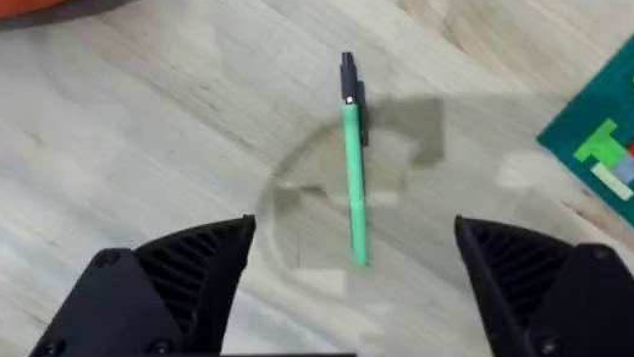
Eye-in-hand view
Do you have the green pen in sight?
yes

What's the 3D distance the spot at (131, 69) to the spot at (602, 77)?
31.5 cm

